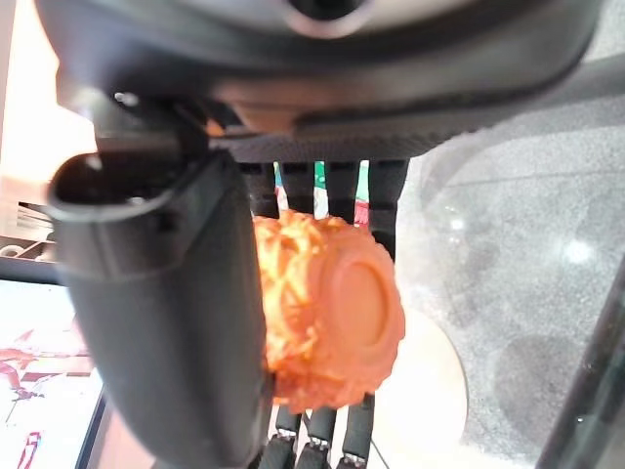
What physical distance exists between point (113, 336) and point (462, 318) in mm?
350

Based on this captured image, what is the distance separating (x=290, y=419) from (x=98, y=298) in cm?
15.9

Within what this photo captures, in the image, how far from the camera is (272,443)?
16.6cm

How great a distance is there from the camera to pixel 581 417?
0.710 ft

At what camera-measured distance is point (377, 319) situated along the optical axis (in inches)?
4.38

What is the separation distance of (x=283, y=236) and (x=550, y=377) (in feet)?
0.90

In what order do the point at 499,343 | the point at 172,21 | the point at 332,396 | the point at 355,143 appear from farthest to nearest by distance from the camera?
the point at 499,343 → the point at 332,396 → the point at 355,143 → the point at 172,21

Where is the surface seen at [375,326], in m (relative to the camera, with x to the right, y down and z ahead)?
(0.024, 0.031, 0.111)

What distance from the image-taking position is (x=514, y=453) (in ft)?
0.84

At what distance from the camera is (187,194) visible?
4.4 centimetres

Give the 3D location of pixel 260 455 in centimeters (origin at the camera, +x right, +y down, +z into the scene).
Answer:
(-2.6, 10.7, 14.8)

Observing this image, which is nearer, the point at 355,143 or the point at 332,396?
the point at 355,143

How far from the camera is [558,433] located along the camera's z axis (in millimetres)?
229

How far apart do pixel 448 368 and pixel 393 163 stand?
28.8cm

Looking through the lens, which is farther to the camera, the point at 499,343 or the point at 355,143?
the point at 499,343

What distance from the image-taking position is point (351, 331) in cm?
10.2

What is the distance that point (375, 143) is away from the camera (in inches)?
2.93
